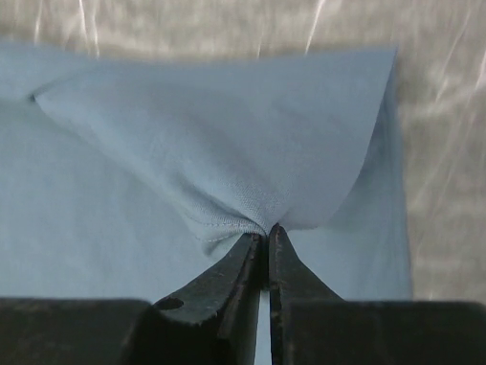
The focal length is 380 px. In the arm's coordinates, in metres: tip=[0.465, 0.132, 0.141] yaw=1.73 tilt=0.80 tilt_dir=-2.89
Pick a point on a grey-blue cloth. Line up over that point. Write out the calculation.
Grey-blue cloth: pixel (120, 175)
Going straight down, the gripper lands at: (292, 199)
Offset right in the picture ≈ -0.131 m
Offset up in the picture ≈ 0.018 m
Picture right, in the arm's axes = (cos(yaw), sin(yaw)) = (cos(1.73), sin(1.73)) = (-0.159, 0.987)
Picture up, in the arm's axes = (-sin(yaw), cos(yaw)) = (-0.987, -0.159)
Move = offset right × picture right + offset up × picture up = -0.131 × (-0.159, 0.987) + 0.018 × (-0.987, -0.159) = (0.003, -0.132) m
New position = tip + move = (0.465, 0.132) + (0.003, -0.132) = (0.468, 0.000) m
Distance to move = √(0.003² + (-0.132)²) = 0.132 m
Lined up to begin with (within 0.02 m)? 0.132 ≥ 0.02, so no
